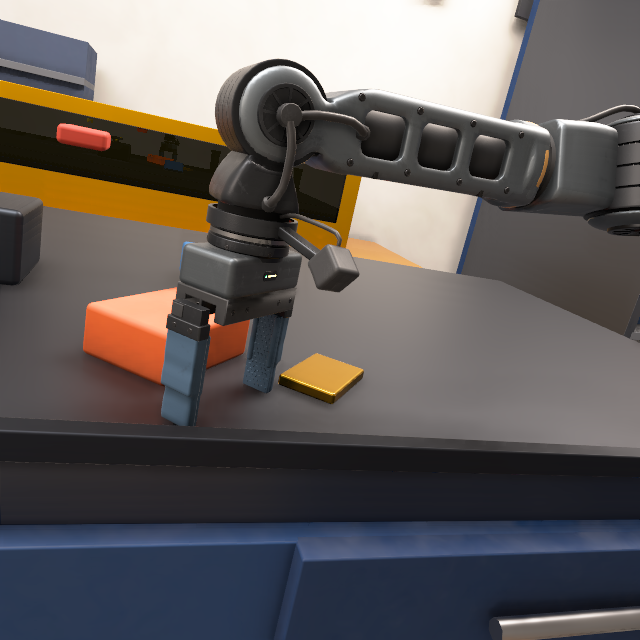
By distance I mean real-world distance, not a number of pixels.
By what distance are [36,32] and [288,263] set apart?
2.001m

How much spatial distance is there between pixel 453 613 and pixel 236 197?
0.366 meters

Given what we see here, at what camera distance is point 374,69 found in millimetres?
2638

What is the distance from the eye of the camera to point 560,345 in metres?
0.934

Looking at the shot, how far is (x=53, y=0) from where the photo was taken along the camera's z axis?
7.227 ft

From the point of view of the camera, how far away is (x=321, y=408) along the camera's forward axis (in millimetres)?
492

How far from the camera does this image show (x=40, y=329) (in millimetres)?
530

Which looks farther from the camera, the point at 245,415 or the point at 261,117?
the point at 245,415

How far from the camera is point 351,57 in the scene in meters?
2.591

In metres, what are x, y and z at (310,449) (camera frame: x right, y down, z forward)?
(-0.007, 0.092, 0.384)

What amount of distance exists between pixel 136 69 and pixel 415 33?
4.383 ft

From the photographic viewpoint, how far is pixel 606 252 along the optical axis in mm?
2014

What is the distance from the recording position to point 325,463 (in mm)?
391

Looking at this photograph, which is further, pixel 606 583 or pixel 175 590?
pixel 606 583

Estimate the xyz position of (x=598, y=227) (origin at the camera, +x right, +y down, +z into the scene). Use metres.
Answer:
(0.270, -0.090, 0.522)

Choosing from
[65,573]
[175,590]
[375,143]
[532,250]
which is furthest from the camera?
[532,250]

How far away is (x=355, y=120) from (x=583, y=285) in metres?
1.995

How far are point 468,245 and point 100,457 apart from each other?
2743 mm

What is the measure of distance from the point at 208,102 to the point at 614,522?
2.441m

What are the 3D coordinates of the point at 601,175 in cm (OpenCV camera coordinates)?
(24.5, -12.6, 46.8)

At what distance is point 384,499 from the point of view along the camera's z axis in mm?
424

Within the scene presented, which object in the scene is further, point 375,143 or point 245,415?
point 245,415

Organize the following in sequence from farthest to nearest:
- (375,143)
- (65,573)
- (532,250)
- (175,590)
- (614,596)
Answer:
(532,250), (614,596), (375,143), (175,590), (65,573)
